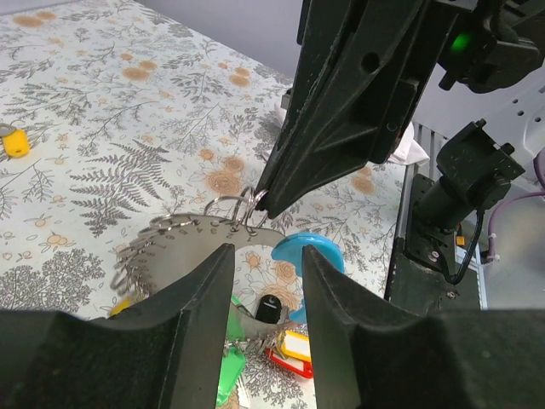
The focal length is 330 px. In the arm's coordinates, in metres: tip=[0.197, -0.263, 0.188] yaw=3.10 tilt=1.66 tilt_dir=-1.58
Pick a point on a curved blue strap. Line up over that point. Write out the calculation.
Curved blue strap: pixel (288, 250)
Going straight down, the gripper lands at: (205, 379)
Gap right in the picture ≈ 0.014 m
Gap up in the picture ≈ 0.009 m
Picture right, in the arm's axes = (cos(yaw), sin(yaw)) = (cos(3.10), sin(3.10)) = (-0.999, 0.042)
Picture up, in the arm's axes = (-sin(yaw), cos(yaw)) = (-0.042, -0.999)
Move = gap right * picture right + gap up * picture up = 0.014 * (-0.999, 0.042) + 0.009 * (-0.042, -0.999) = (-0.014, -0.008) m
Goal = tip + move = (0.197, -0.263) + (-0.014, -0.008) = (0.183, -0.271) m
Distance to move = sqrt((-0.014)^2 + (-0.008)^2) = 0.016 m
Lined up before the move (within 0.02 m)? 0.016 < 0.02, so yes
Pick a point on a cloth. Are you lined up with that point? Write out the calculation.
Cloth: pixel (146, 118)
Going straight down, the gripper lands at: (205, 379)
Gap right in the picture ≈ -0.133 m
Gap up in the picture ≈ 0.325 m
Picture right, in the arm's axes = (cos(yaw), sin(yaw)) = (cos(3.10), sin(3.10)) = (-0.999, 0.042)
Picture up, in the arm's axes = (-sin(yaw), cos(yaw)) = (-0.042, -0.999)
Move = gap right * picture right + gap up * picture up = -0.133 * (-0.999, 0.042) + 0.325 * (-0.042, -0.999) = (0.119, -0.330) m
Goal = tip + move = (0.197, -0.263) + (0.119, -0.330) = (0.316, -0.593) m
Distance to move = sqrt(0.119^2 + (-0.330)^2) = 0.351 m
Lined up (within 0.02 m)? 0.351 >= 0.02, so no
